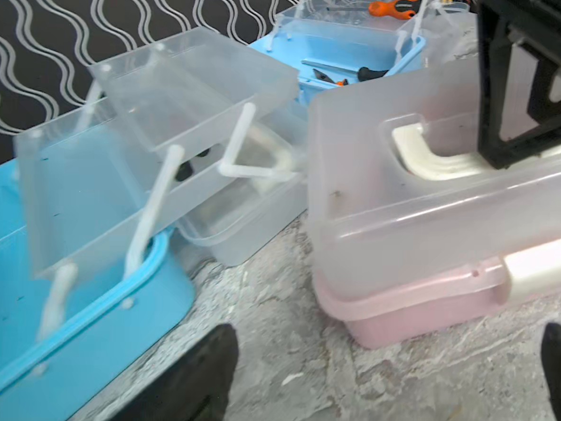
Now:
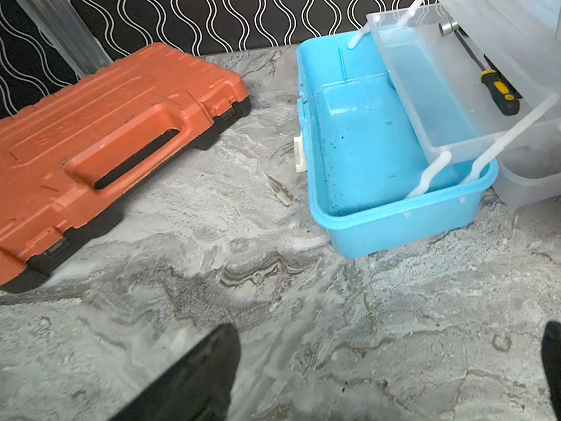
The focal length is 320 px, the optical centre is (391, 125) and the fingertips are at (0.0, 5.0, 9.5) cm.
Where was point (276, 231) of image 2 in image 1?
out of view
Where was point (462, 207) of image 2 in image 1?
[145, 308]
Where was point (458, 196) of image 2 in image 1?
[114, 304]
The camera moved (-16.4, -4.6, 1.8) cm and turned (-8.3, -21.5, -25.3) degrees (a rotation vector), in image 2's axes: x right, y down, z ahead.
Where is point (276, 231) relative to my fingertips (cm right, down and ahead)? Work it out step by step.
Same point in image 1: out of view, so can't triangulate
Estimated depth ≈ 31.0 cm
Right of the camera ≈ -11.2 cm
Down from the camera ≈ 9.7 cm
Offset = (right, down, depth) - fingertips = (-11.2, 9.7, 31.0) - (0.0, 5.0, 9.5) = (-11.2, 4.7, 21.5) cm
Would the fingertips close on that exact spot? no
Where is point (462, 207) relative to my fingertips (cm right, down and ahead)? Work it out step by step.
Same point in image 1: (145, 308)
Lens distortion: small
With the camera's turn undone = (145, 308) rotated by (8.3, 21.5, 25.3) degrees = (272, 154)
Disparity in x = 272 - 462 = -190 px
Pixels from centre = 272 - 391 = -119 px
Depth = (focal length * move right - pixels from centre * move ahead) / disparity = (320 * (-16.4) - (-119) * 1.8) / (-190) = (-5248 - (-214.2)) / (-190) = -5033.8 / (-190) = 26.5 cm
Right of the camera ≈ 5.9 cm
Down from the camera ≈ 6.4 cm
Offset = (right, down, depth) - fingertips = (5.9, 6.4, 26.5) - (0.0, 5.0, 9.5) = (5.9, 1.4, 17.0) cm
Would the fingertips close on that exact spot? no
